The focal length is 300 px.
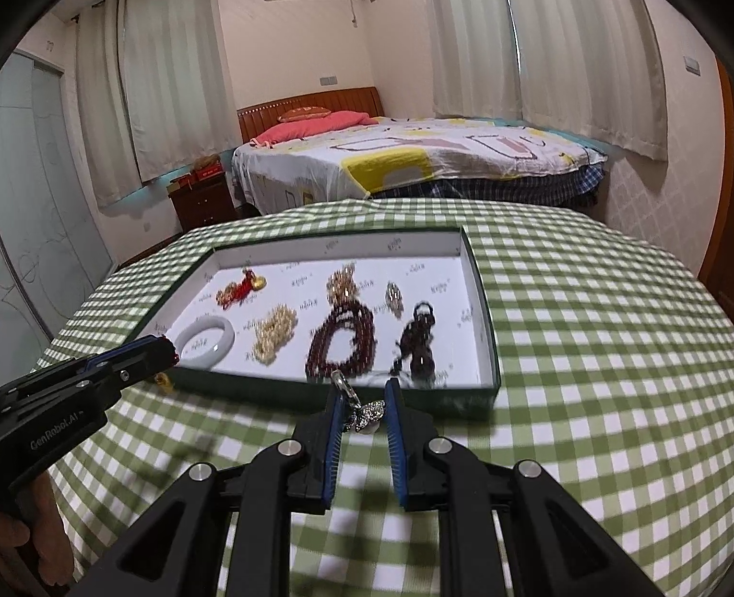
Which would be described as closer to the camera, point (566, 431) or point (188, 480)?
point (188, 480)

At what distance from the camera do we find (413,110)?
7.059 feet

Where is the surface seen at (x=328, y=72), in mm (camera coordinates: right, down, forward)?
(-342, -2137, 2143)

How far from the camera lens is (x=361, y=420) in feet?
0.408

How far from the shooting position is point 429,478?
0.063 metres

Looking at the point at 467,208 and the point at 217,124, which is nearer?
the point at 467,208

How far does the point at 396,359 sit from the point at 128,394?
10.28 inches

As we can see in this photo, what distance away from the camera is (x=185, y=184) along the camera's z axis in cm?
173.0

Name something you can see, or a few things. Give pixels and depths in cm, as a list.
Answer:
- tray [473, 403]: 14.9 cm

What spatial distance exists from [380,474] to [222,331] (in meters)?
0.205

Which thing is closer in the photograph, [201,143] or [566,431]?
[566,431]

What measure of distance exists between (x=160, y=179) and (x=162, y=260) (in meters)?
2.078

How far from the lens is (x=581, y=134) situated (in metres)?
1.014

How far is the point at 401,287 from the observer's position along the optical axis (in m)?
0.283

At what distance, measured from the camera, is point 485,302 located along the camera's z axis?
0.196 meters

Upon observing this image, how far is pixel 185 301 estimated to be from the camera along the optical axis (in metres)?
0.313

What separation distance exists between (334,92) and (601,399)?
9.557 feet

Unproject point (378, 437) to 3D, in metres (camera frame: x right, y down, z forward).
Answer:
(0.007, 0.083, 0.163)
